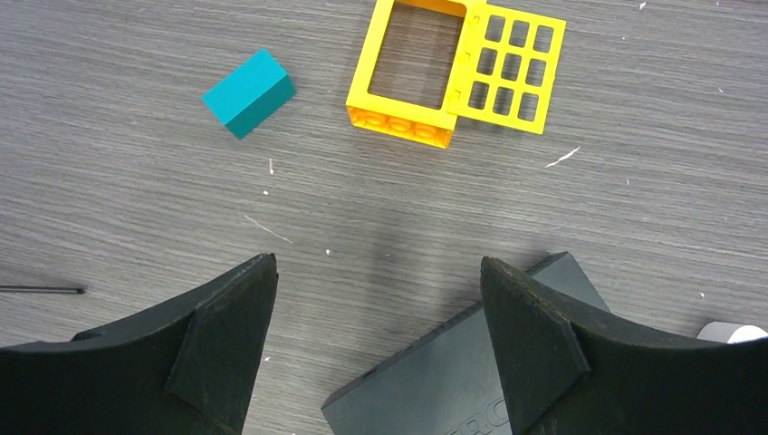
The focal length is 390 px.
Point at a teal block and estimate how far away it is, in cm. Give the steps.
Pixel: (246, 97)
Opposite edges: (219, 120), (282, 68)
Size in pixels = √((282 − 219)² + (120 − 68)²) = 82 px
Actual size ≈ 4.9 cm
Distance from the camera = focal length × actual size / size in pixels = 390 × 4.9 / 82 = 23.3 cm
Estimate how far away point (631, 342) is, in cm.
6.8
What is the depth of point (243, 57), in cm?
26.6
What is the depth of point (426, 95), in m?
0.256
